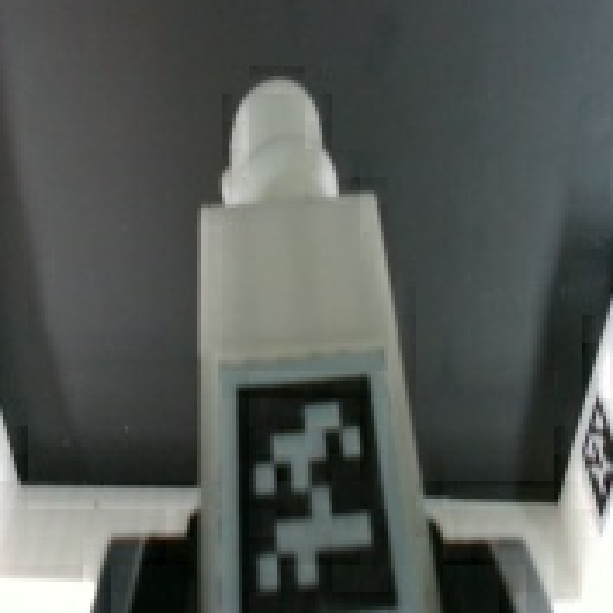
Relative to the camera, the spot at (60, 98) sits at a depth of 18.3 centimetres.
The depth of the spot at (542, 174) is 19.4 centimetres.
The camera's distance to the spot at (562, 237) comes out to 20.3 centimetres.
